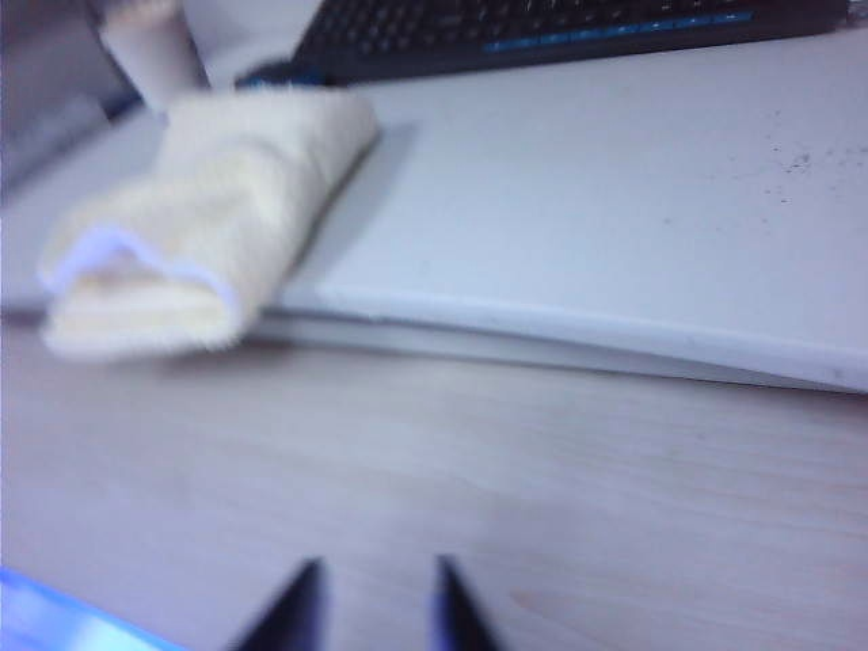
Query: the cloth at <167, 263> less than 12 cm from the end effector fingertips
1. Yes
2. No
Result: 2.
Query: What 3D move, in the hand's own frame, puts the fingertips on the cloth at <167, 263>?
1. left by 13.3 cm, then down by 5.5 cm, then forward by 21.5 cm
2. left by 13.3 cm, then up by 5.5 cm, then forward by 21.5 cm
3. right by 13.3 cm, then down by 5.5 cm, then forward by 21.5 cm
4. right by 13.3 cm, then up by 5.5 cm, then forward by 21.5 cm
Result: 1.
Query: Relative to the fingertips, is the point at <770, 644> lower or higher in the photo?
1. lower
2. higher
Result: 1.
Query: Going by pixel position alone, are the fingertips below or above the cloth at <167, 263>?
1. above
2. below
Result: 2.
